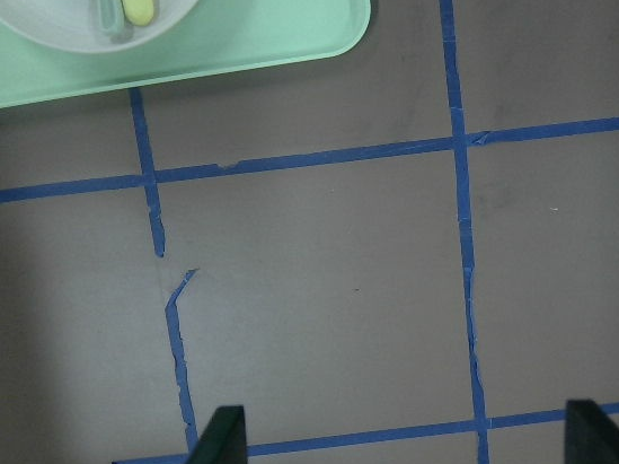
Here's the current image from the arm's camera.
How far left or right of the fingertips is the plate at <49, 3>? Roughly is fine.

left 247 mm

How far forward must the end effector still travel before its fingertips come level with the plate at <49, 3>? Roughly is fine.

245 mm

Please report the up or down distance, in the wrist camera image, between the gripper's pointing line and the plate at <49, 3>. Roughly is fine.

up 199 mm

